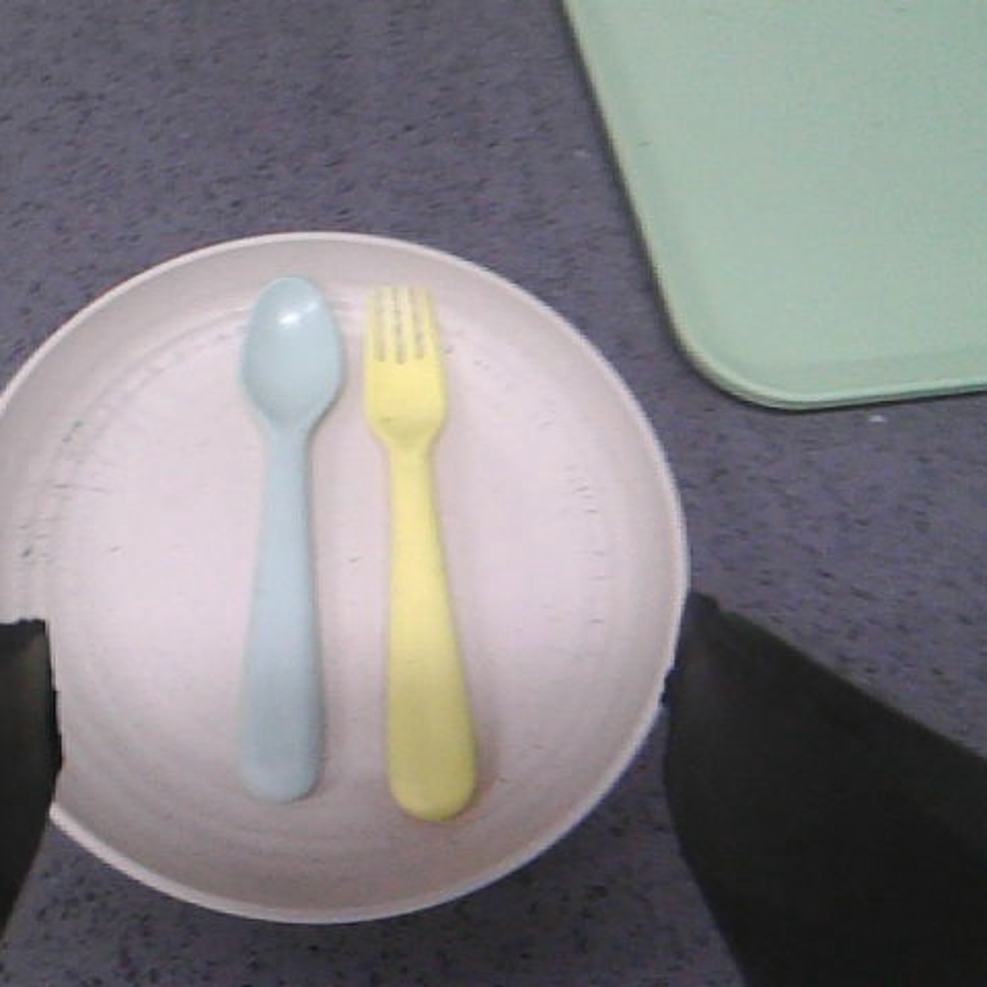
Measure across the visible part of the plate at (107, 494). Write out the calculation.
Physical size ≈ 20.0 cm
Edge pixels: (154, 268), (494, 879)
Apparent size = √((494 - 154)² + (879 - 268)²) = 699 px
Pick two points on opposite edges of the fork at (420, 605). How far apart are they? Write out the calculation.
Physical size ≈ 16.2 cm
Edge pixels: (400, 286), (435, 820)
Apparent size = √((435 - 400)² + (820 - 286)²) = 535 px
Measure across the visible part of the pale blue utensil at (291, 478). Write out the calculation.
Physical size ≈ 15.9 cm
Edge pixels: (290, 801), (293, 278)
Apparent size = √((293 - 290)² + (801 - 278)²) = 523 px
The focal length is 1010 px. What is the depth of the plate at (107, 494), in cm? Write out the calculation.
Depth = focal length · physical size / apparent size = 1010 · 20.0 / 699 = 28.9 cm
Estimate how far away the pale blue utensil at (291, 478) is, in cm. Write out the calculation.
Depth = focal length · physical size / apparent size = 1010 · 15.9 / 523 = 30.7 cm
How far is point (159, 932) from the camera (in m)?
0.258
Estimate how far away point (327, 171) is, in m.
0.369
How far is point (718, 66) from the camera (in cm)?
38.5
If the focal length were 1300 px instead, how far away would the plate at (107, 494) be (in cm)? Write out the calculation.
Depth = focal length · physical size / apparent size = 1300 · 20.0 / 699 = 37.2 cm
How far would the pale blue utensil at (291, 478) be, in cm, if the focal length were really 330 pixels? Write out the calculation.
Depth = focal length · physical size / apparent size = 330 · 15.9 / 523 = 10.0 cm
